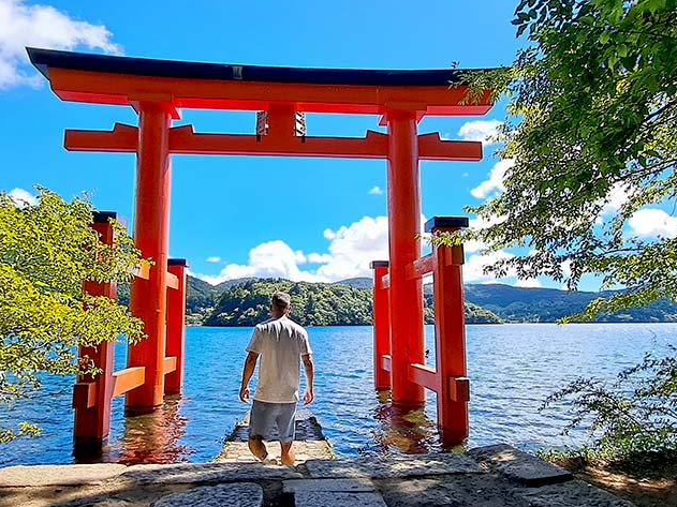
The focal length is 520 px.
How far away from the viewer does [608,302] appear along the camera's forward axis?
369 centimetres

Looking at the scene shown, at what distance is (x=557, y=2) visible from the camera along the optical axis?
2.00 metres

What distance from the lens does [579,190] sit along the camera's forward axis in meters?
2.82

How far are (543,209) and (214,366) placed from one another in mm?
16678

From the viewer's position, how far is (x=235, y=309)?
42.9 metres

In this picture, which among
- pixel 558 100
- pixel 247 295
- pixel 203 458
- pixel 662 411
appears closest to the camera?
pixel 558 100

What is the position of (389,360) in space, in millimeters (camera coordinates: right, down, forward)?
(852, 1754, 8484)

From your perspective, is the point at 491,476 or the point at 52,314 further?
the point at 52,314

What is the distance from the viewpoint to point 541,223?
3581 millimetres

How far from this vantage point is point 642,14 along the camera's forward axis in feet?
5.50

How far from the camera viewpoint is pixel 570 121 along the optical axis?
238cm

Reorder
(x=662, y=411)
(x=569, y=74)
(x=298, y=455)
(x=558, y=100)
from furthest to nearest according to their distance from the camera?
(x=298, y=455) > (x=662, y=411) > (x=558, y=100) > (x=569, y=74)

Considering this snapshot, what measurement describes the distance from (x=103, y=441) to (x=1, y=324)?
125 inches

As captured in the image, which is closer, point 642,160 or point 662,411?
point 642,160

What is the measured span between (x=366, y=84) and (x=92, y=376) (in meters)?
5.38

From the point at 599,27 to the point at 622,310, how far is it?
2.56 m

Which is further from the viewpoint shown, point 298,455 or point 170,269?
point 170,269

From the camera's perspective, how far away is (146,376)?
289 inches

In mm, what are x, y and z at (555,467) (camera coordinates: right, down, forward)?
(1101, 1086, 2608)

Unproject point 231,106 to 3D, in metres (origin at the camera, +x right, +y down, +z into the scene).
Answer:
(-1.64, -2.27, 7.94)

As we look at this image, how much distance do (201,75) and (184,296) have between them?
13.2 feet

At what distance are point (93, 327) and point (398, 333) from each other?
4645 mm

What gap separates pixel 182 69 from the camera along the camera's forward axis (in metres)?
7.40
